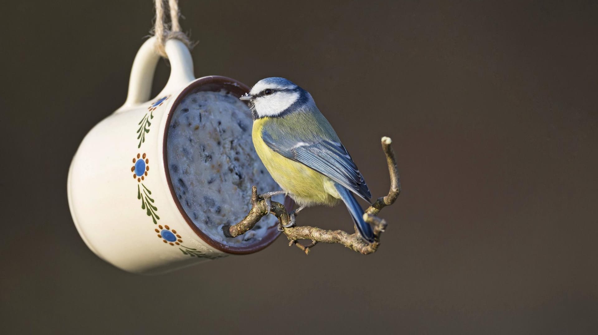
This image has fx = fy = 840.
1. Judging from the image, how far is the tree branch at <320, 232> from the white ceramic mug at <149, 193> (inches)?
roughly 4 inches
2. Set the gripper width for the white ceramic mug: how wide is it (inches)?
roughly 4 inches
